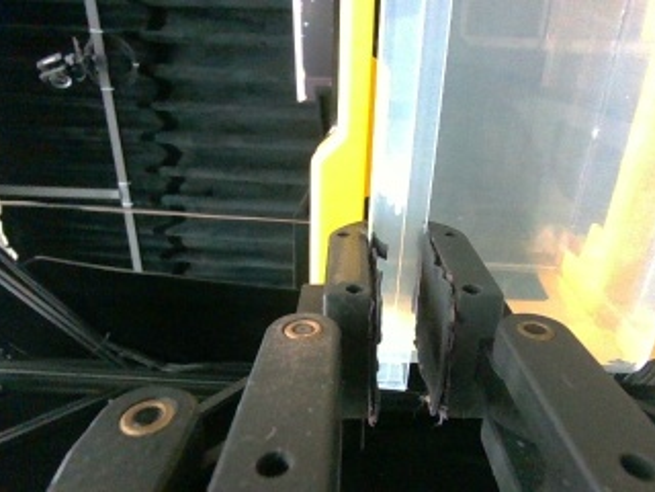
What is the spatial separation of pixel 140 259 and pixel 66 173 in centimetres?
53.8

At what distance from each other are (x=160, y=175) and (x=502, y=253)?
2245mm

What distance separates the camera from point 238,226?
2249 millimetres

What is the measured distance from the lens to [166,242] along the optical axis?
7.592 ft

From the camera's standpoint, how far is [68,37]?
2043mm

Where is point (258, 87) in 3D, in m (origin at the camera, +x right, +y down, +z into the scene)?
(-0.307, -0.717, 2.025)

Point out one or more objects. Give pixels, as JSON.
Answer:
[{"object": "clear lip", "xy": [410, 124]}]

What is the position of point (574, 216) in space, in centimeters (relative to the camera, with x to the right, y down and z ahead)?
(8.1, -1.0, 14.1)

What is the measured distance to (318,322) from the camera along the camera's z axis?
7.3 cm

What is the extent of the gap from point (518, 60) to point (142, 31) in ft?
7.359

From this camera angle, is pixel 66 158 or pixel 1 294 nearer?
pixel 1 294

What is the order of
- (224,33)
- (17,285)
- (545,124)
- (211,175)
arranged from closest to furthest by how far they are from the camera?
(545,124), (17,285), (224,33), (211,175)

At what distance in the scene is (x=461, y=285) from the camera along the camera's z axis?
0.254ft

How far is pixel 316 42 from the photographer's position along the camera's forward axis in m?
1.744

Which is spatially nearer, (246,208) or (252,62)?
(252,62)

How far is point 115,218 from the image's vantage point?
7.536 ft

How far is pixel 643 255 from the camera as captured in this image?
0.124m

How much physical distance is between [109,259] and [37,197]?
1.432 ft
